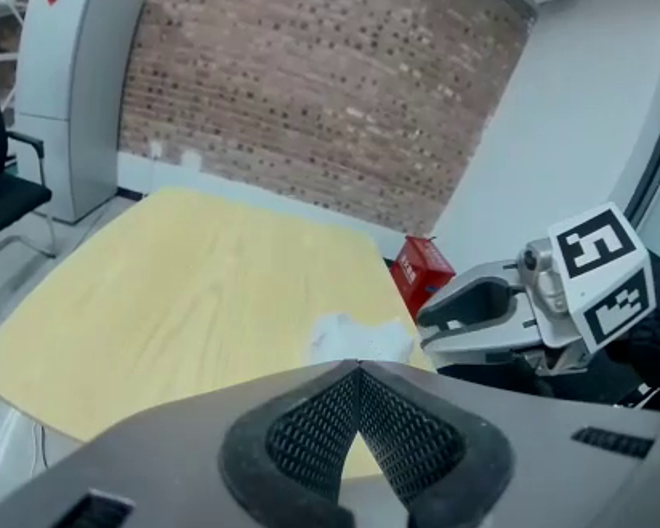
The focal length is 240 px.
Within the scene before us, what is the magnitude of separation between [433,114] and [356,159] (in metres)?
0.632

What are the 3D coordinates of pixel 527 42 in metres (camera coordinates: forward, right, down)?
(0.981, 1.417, -1.606)

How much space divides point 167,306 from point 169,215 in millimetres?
252

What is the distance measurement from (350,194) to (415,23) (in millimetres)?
1263

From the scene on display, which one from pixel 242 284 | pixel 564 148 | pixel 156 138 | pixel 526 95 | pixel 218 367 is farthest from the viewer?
pixel 156 138

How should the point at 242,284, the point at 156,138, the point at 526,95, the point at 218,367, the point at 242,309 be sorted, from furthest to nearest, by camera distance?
the point at 156,138 → the point at 526,95 → the point at 242,284 → the point at 242,309 → the point at 218,367

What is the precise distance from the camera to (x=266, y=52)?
113.5 centimetres

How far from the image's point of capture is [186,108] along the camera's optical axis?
129.5 centimetres

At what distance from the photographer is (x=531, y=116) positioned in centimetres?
103.7

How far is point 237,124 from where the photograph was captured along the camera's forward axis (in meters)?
1.391

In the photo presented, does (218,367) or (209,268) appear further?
(209,268)

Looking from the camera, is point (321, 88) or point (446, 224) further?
point (446, 224)

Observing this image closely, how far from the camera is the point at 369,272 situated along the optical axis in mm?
512

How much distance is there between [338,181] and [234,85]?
94.7 cm

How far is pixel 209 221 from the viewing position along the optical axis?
482 mm

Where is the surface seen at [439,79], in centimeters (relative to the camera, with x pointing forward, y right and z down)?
(123.6, 71.2, -122.9)

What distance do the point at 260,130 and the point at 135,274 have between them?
56.52 inches

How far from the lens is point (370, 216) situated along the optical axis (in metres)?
1.840

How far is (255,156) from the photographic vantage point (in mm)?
1525

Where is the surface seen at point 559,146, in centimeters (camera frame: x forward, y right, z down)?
(85.7, 121.0, -60.4)

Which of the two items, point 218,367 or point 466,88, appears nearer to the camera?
point 218,367

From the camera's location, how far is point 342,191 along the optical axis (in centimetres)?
170.5

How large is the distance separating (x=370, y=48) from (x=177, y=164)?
1525 mm
